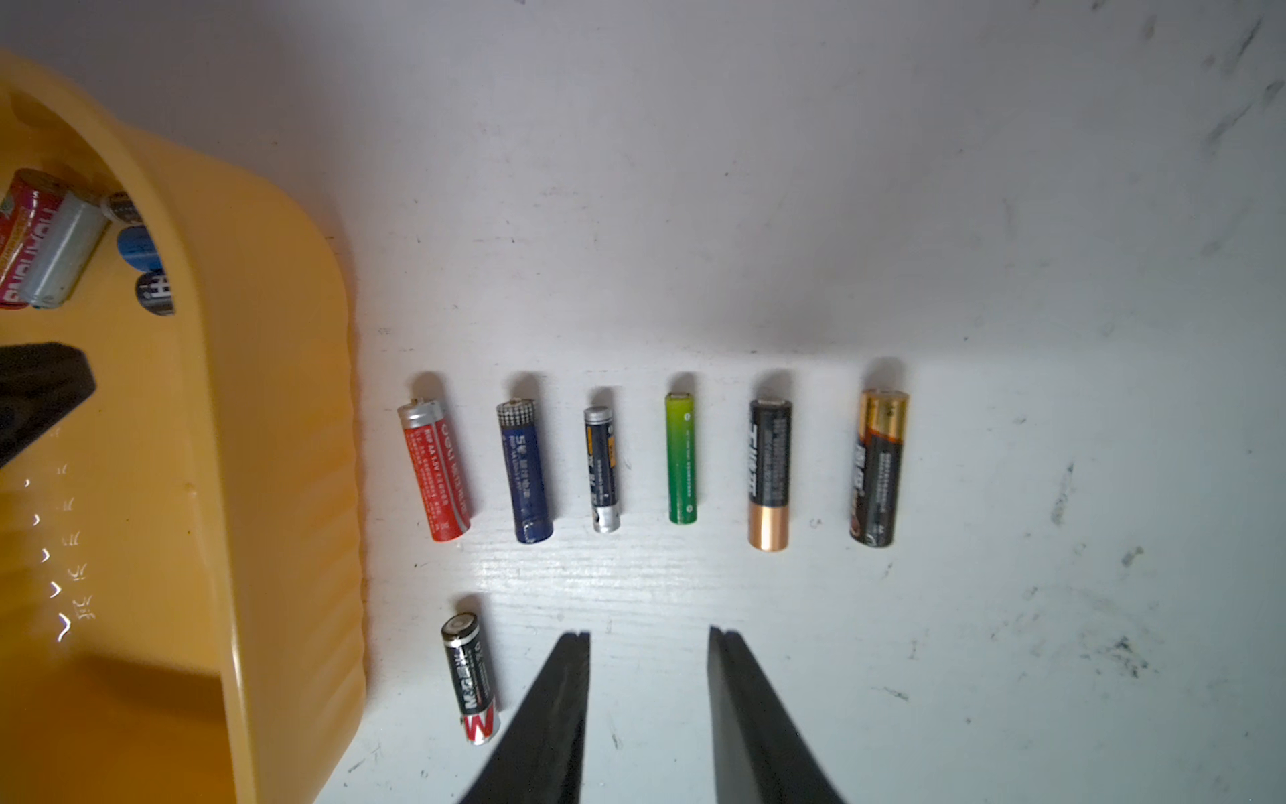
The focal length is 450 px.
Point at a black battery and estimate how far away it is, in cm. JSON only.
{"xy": [471, 685], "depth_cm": 17.4}
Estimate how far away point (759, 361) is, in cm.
15.3
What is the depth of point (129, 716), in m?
0.195
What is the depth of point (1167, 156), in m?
0.133
